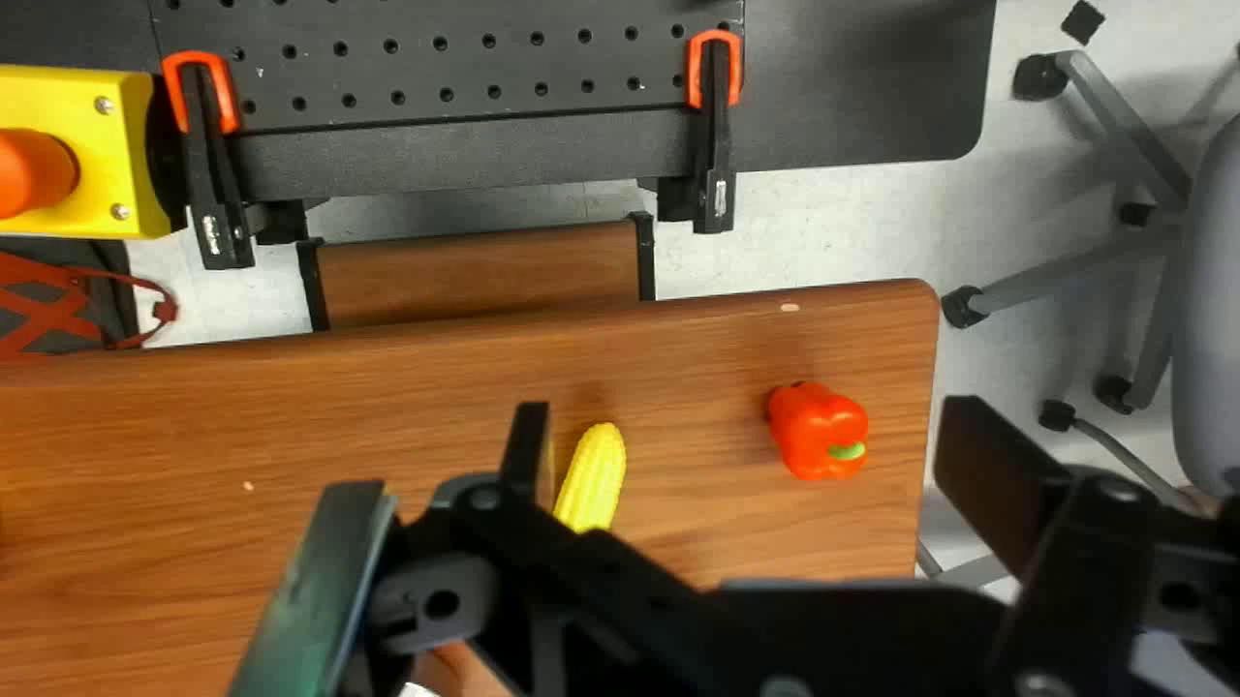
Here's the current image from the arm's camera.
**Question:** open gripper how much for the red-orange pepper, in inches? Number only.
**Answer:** 2.1

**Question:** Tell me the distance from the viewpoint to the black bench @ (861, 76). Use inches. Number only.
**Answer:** 17.3

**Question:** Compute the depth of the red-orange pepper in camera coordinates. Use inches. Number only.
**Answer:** 15.1

